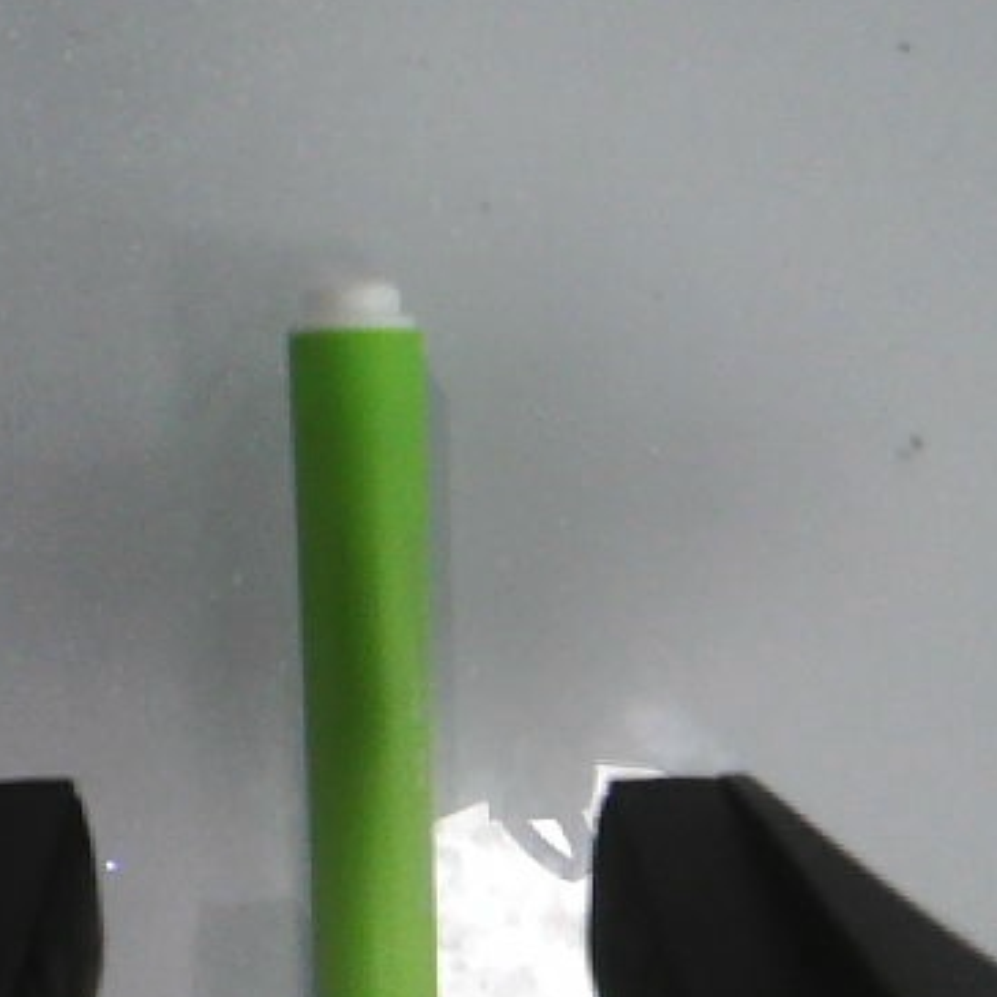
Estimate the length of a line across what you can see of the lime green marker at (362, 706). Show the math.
True size ~ 1.5 cm
Opposite edges: (307, 707), (427, 705)
Apparent size = sqrt((427 - 307)**2 + (707 - 705)**2) = 120 px
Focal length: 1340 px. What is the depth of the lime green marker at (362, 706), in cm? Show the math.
Depth = focal length * true size / apparent size = 1340 * 1.5 / 120 = 16.8 cm
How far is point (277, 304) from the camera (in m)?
0.17
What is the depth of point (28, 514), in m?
0.17
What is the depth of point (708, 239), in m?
0.17
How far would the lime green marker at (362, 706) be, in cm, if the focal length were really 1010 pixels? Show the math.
Depth = focal length * true size / apparent size = 1010 * 1.5 / 120 = 12.6 cm
